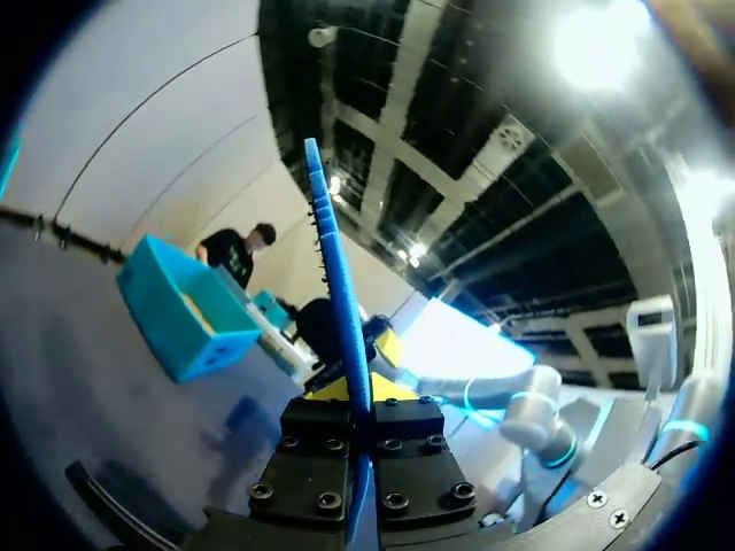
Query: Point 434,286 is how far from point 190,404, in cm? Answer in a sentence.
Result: The distance of point 190,404 from point 434,286 is about 585.7 cm.
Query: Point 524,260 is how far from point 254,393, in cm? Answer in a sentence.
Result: The distance of point 254,393 from point 524,260 is about 439.3 cm.
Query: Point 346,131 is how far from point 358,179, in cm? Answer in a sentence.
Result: The distance of point 358,179 from point 346,131 is about 121.0 cm.
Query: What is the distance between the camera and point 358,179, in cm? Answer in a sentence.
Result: The distance between the lens and point 358,179 is 519.0 cm.
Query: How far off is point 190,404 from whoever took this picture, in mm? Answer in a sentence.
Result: Along the camera's viewing axis, point 190,404 is 327 mm out.
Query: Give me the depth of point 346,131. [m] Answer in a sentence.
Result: In this image, the depth of point 346,131 is roughly 4.260 m.
